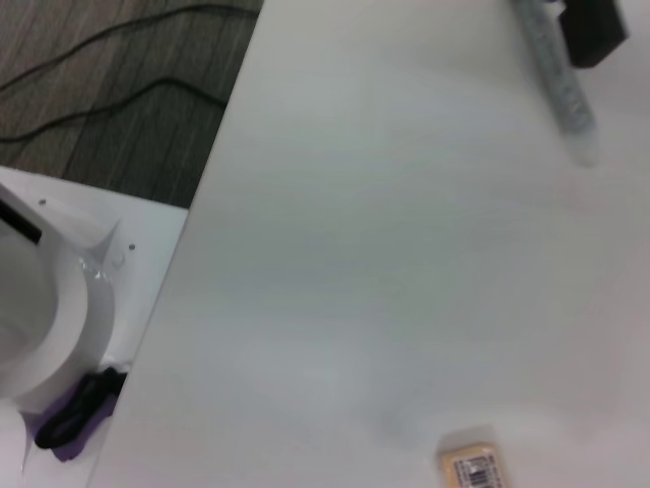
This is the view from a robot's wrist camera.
The grey art knife at x=557, y=72 is less than 100 mm from camera, true?
Options: Yes | No
=> No
distance from camera to pixel x=15, y=446?
Options: 685 mm | 4334 mm | 1267 mm | 2343 mm
=> 685 mm
The eraser at x=468, y=466 — depth?
Options: 237 mm | 442 mm
=> 237 mm
What depth would a depth sensor at the camera report for pixel x=164, y=318?
Options: 488 mm | 1670 mm | 902 mm | 263 mm
=> 263 mm
depth from camera for pixel x=37, y=464
Options: 958 mm | 681 mm
=> 681 mm
Which one is closer to the lens, pixel x=427, y=160 or pixel x=49, y=53, in this image?
Options: pixel x=49, y=53 | pixel x=427, y=160
=> pixel x=427, y=160
Can you measure the grey art knife at x=557, y=72 to the eraser at x=468, y=466?
Options: 363 mm | 718 mm | 183 mm
=> 183 mm
